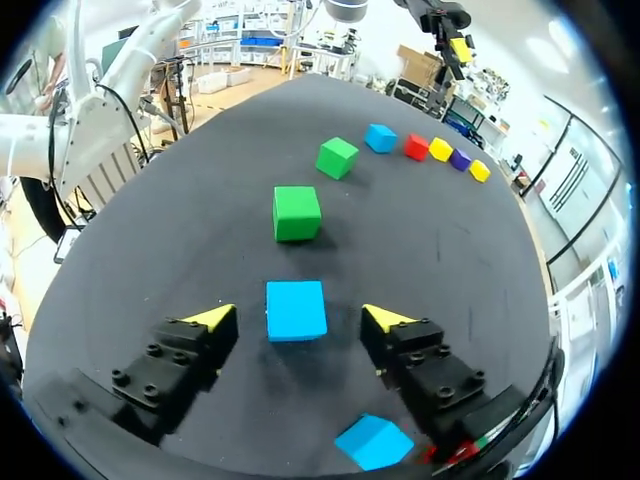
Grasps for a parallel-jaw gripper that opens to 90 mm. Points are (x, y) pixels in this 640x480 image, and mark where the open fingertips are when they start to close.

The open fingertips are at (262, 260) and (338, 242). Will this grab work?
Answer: No

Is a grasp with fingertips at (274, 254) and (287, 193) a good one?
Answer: Yes

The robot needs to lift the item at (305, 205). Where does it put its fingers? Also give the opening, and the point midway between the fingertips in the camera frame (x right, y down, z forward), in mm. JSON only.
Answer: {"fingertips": [[259, 221], [326, 220]], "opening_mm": 53, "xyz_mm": [-10, -9, 165]}

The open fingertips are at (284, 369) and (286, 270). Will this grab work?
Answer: Yes

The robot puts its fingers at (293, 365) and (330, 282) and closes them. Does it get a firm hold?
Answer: Yes

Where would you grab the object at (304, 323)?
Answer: [[249, 317], [333, 315]]

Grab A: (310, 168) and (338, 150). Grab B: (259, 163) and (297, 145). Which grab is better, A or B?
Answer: A

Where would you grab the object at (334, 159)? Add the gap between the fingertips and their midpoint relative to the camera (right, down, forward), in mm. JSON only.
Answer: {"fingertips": [[317, 152], [356, 175]], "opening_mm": 52, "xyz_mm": [33, -76, 220]}

